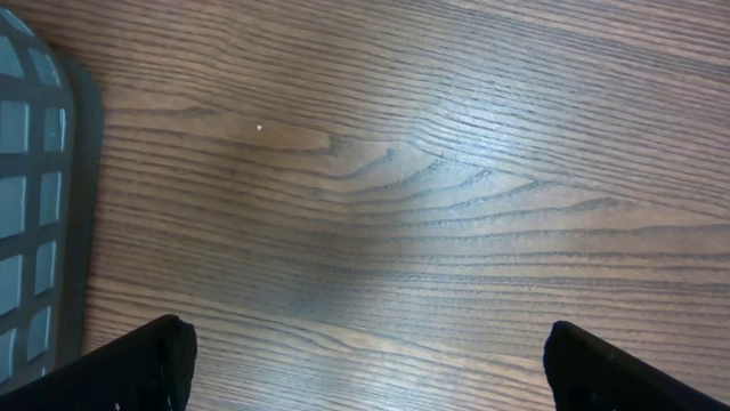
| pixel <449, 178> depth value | 9.2 in |
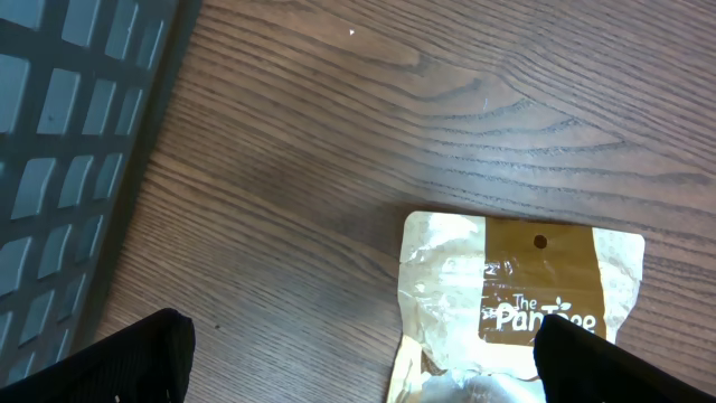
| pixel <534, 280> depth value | 7.6 in |
